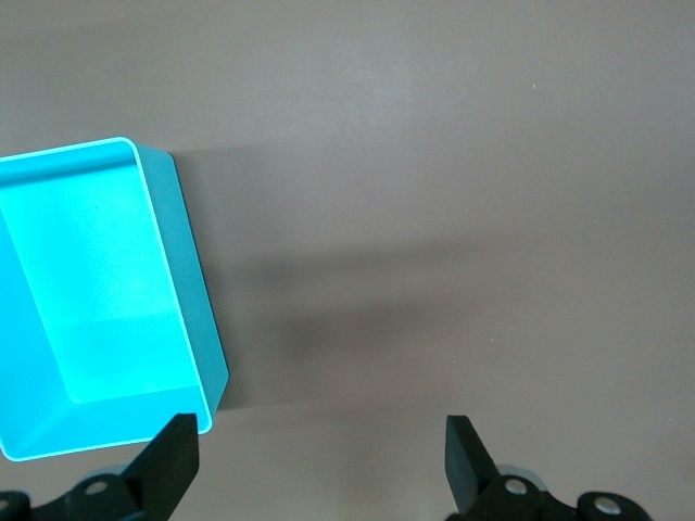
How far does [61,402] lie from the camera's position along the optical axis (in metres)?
0.54

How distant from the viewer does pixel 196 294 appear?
47.9 cm

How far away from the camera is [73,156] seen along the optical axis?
1.379 ft

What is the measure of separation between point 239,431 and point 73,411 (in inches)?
8.42

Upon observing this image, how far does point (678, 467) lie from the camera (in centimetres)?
59.3

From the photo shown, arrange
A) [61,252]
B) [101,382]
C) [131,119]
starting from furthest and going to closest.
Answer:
[101,382], [61,252], [131,119]

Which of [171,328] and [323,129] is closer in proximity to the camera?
[323,129]

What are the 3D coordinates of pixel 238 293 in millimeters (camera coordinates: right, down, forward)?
(-141, 36, 529)

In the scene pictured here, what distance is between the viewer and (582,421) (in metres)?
0.57

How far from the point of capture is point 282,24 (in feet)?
1.50

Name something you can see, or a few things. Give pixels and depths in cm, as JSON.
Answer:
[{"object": "bin", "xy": [97, 294], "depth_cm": 52.8}]

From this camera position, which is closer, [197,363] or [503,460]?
[197,363]

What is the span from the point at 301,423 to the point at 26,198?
44.3cm

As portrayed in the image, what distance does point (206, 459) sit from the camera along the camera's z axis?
0.59m

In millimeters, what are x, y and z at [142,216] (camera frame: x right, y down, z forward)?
(-251, -59, 506)

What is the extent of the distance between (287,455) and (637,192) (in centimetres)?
56.6

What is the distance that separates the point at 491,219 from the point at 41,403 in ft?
1.94

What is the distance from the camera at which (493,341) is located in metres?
0.55
